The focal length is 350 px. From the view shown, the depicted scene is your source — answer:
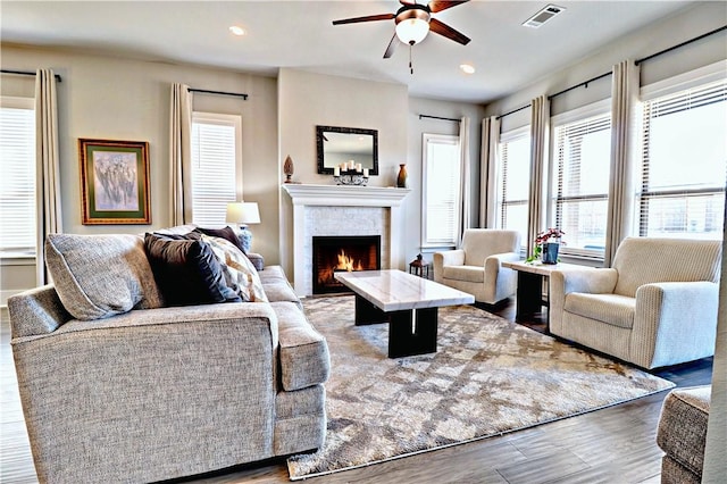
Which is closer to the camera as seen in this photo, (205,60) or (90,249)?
(90,249)

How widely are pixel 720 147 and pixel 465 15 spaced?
99.5 inches

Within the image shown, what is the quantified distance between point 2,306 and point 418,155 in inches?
226

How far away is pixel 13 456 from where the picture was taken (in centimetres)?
157

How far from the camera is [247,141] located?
4.86 meters

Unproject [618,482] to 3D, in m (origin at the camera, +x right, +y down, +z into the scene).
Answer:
(1.04, 0.98, 1.42)

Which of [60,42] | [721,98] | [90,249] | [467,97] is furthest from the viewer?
[467,97]

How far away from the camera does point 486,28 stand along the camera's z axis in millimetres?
3574

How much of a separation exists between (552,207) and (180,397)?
4.74 m

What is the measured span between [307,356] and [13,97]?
5.07m

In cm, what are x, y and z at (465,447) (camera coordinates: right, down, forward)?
(48, 96, 163)

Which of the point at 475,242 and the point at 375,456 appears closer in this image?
the point at 375,456

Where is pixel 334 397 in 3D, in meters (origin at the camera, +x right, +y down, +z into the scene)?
(-0.17, 0.91, 2.05)

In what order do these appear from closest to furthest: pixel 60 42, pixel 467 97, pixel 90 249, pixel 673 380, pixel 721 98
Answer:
1. pixel 90 249
2. pixel 673 380
3. pixel 721 98
4. pixel 60 42
5. pixel 467 97

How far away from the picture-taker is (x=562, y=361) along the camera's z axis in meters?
2.57

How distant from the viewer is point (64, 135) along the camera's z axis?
4184mm

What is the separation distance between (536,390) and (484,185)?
4179 millimetres

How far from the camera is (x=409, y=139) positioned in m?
5.59

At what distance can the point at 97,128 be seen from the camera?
14.0 ft

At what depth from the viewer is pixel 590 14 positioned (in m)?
3.29

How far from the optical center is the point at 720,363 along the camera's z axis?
585 mm

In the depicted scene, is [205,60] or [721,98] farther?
[205,60]

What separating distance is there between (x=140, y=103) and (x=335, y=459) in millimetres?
4773
